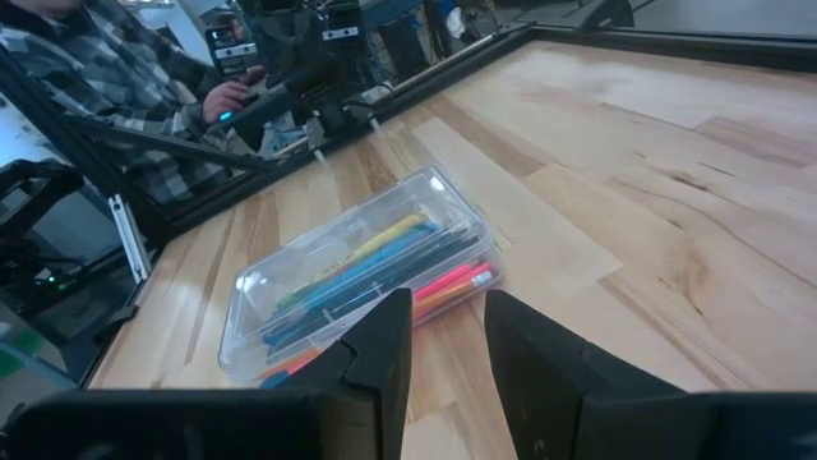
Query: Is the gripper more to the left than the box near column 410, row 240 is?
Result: no
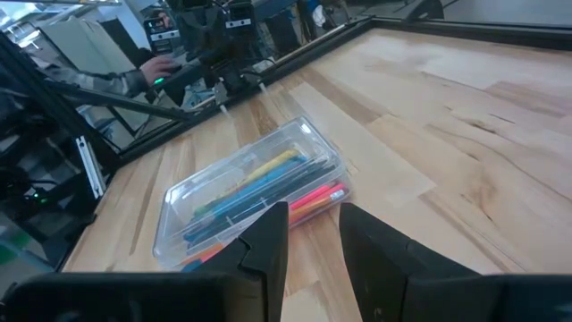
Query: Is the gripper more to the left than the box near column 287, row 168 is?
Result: no
